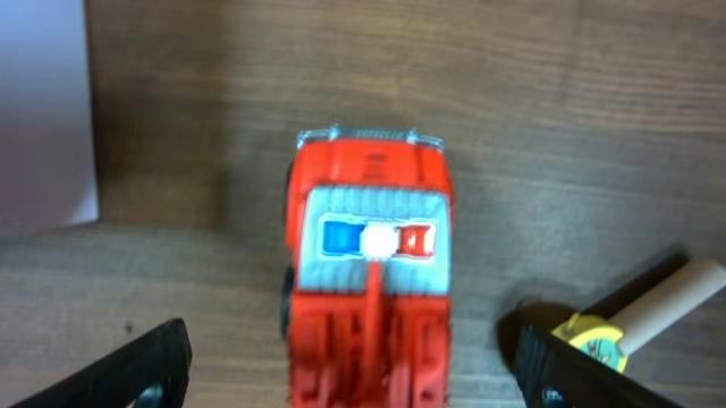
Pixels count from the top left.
Input: In terms of depth, which comes first from the camera: the pale stick at [641, 317] or the red toy fire truck at [369, 285]?
Output: The red toy fire truck
Input: Let me know the depth of the spot at [248, 389].
Output: ~17.1 cm
Input: Identify whichever of the spot at [611, 203] and the spot at [329, 189] lies farther from the camera.
Output: The spot at [611, 203]
Input: How far does the camera sit from the spot at [509, 178]?
Output: ~16.6 cm
